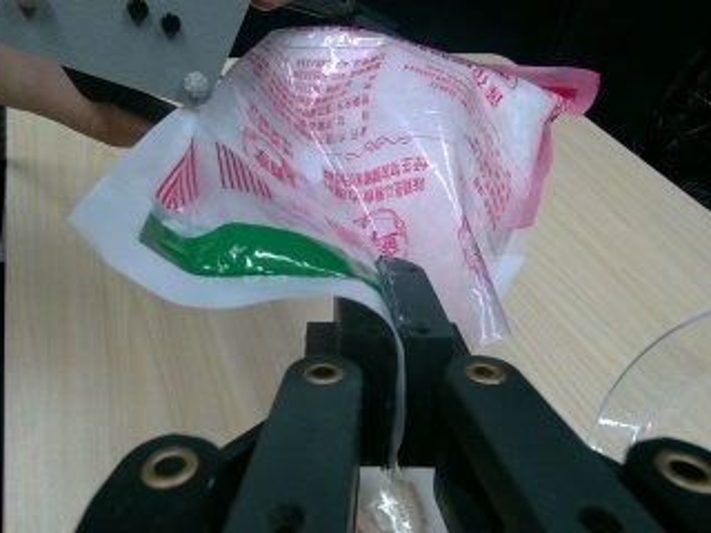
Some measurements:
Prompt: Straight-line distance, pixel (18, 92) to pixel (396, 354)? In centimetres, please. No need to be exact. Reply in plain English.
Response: Looks like 17 centimetres.

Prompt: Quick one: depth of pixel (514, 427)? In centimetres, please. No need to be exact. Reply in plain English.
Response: It's 6 centimetres away.

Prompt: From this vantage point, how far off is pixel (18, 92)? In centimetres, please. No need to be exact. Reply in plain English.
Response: Maybe 17 centimetres.

